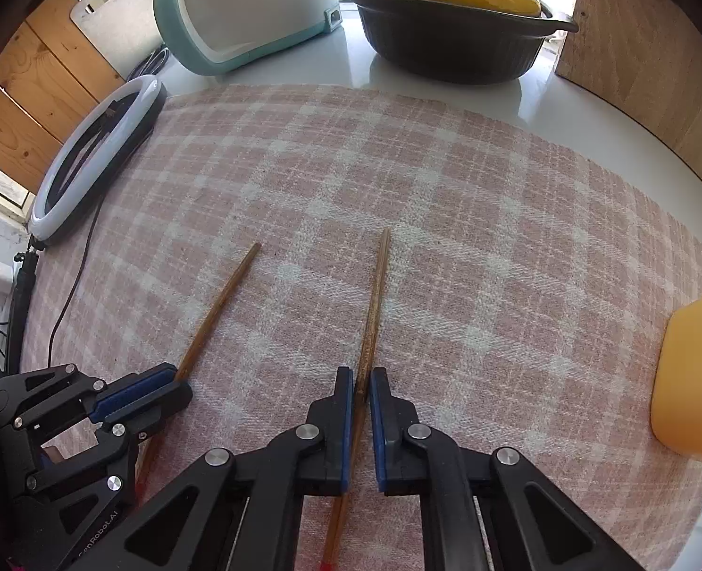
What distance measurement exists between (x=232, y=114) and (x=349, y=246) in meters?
0.161

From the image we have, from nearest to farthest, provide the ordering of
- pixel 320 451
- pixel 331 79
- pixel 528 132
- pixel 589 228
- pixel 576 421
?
pixel 320 451 → pixel 576 421 → pixel 589 228 → pixel 528 132 → pixel 331 79

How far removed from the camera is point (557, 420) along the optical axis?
104 millimetres

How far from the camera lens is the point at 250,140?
178 mm

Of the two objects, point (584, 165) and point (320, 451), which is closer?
point (320, 451)

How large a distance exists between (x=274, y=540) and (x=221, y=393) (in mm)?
107

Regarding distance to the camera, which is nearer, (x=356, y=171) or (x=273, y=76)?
(x=356, y=171)

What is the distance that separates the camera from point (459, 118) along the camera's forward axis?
0.160 metres

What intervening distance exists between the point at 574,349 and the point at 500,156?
119 mm

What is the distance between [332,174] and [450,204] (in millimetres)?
68

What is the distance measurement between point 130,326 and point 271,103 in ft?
0.631

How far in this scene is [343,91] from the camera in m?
0.180

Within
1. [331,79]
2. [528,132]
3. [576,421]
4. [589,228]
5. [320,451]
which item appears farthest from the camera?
[331,79]

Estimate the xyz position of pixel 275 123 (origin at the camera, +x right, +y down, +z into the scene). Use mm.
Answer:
(-54, -116, 180)

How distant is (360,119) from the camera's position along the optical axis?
16.9 cm

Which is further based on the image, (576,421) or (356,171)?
(356,171)

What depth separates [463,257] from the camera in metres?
0.134

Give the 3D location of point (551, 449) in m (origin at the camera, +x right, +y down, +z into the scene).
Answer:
(0.099, 0.079, 0.100)

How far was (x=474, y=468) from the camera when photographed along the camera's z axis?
0.063m

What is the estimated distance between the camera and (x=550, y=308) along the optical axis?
12.0 centimetres

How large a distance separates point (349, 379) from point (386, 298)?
4.3 cm

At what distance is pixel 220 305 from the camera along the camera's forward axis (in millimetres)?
144

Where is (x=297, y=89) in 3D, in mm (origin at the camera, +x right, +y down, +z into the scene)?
(-43, -156, 189)
